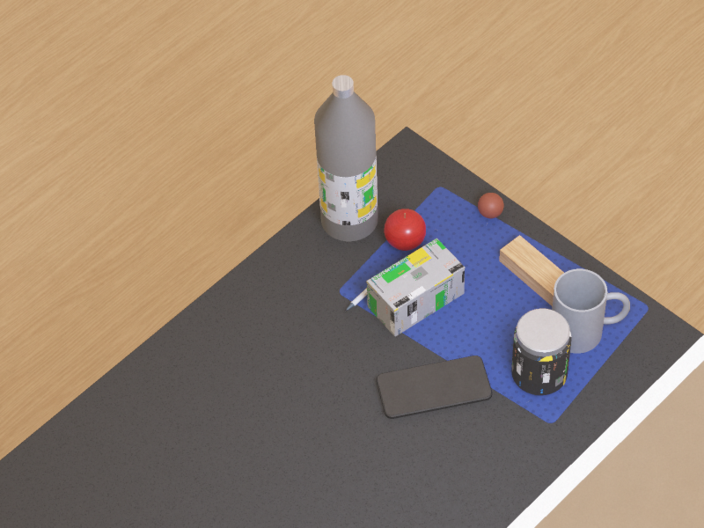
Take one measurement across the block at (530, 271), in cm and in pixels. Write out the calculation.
Real size ≈ 4.9 cm
Opposite edges: (523, 281), (544, 256)
Size in pixels = √((544 - 523)² + (281 - 256)²) = 33 px
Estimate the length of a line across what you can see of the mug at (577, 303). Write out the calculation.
Real size ≈ 9.4 cm
Opposite edges: (556, 282), (602, 328)
Size in pixels = √((602 - 556)² + (328 - 282)²) = 65 px
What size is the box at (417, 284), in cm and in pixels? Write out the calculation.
Real size ≈ 14.3 cm
Opposite edges: (374, 312), (457, 260)
Size in pixels = √((457 - 374)² + (312 - 260)²) = 98 px
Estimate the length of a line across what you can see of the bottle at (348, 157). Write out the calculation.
Real size ≈ 8.8 cm
Opposite edges: (316, 160), (376, 156)
Size in pixels = √((376 - 316)² + (160 - 156)²) = 60 px
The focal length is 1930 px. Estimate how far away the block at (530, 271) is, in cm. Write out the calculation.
Distance = focal length × real size / size in pixels = 1930 × 4.9 / 33 = 286.6 cm
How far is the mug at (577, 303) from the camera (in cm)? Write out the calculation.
Distance = focal length × real size / size in pixels = 1930 × 9.4 / 65 = 279.1 cm
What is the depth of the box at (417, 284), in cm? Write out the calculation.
Distance = focal length × real size / size in pixels = 1930 × 14.3 / 98 = 281.6 cm
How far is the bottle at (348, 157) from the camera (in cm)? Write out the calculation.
Distance = focal length × real size / size in pixels = 1930 × 8.8 / 60 = 283.1 cm
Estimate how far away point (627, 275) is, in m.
3.903
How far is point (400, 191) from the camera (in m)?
2.996
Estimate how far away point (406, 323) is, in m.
2.824
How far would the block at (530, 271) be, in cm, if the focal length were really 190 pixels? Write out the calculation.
Distance = focal length × real size / size in pixels = 190 × 4.9 / 33 = 28.2 cm
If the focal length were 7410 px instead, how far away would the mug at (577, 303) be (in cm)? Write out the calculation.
Distance = focal length × real size / size in pixels = 7410 × 9.4 / 65 = 1071.6 cm
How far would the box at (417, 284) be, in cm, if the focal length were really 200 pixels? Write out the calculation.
Distance = focal length × real size / size in pixels = 200 × 14.3 / 98 = 29.2 cm
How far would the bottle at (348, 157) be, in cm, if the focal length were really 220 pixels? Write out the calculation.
Distance = focal length × real size / size in pixels = 220 × 8.8 / 60 = 32.3 cm
